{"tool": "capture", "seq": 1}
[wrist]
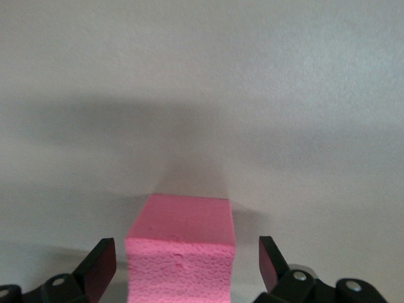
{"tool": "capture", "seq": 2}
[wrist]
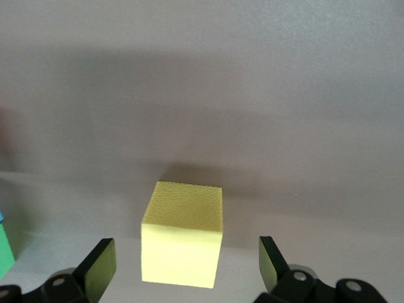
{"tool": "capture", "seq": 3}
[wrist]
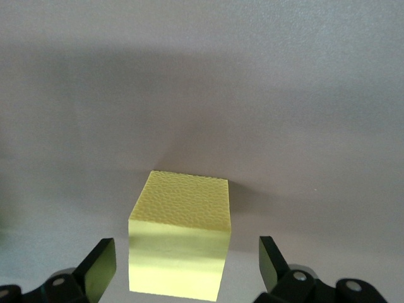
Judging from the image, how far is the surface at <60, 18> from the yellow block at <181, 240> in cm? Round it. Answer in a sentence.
A straight line from the surface at <60, 18> to the yellow block at <181, 240> would be 15 cm long.

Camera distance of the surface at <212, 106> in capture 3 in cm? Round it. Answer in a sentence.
The camera's distance to the surface at <212, 106> in capture 3 comes out to 17 cm.

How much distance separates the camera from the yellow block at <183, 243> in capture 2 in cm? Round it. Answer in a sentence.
Looking through the camera, the yellow block at <183, 243> in capture 2 is about 18 cm away.

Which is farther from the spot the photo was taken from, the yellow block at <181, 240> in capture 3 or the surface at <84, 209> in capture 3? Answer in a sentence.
Between the yellow block at <181, 240> in capture 3 and the surface at <84, 209> in capture 3, the one lying at greater depth is the surface at <84, 209> in capture 3.

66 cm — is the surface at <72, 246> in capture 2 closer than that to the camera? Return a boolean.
true

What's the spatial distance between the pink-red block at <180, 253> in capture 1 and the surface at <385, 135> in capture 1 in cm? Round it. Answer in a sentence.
The real-world distance between the pink-red block at <180, 253> in capture 1 and the surface at <385, 135> in capture 1 is approximately 15 cm.

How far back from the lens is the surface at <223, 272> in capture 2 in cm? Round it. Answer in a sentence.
The camera is separated from the surface at <223, 272> in capture 2 by 27 cm.

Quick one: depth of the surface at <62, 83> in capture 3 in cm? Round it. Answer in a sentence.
The camera's distance to the surface at <62, 83> in capture 3 comes out to 17 cm.

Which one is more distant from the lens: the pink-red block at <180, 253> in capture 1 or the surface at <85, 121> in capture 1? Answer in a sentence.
As for the pink-red block at <180, 253> in capture 1 and the surface at <85, 121> in capture 1, the farther away is the surface at <85, 121> in capture 1.

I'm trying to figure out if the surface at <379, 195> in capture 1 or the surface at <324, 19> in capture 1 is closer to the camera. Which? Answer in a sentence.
When the surface at <379, 195> in capture 1 and the surface at <324, 19> in capture 1 are compared by distance to the camera, the closer is the surface at <324, 19> in capture 1.

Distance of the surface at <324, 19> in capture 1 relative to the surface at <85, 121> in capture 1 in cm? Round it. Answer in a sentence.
The direct distance between the surface at <85, 121> in capture 1 and the surface at <324, 19> in capture 1 works out to 17 cm.

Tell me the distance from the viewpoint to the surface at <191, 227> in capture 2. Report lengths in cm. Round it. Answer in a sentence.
The estimated depth of the surface at <191, 227> in capture 2 from the camera is 17 cm.

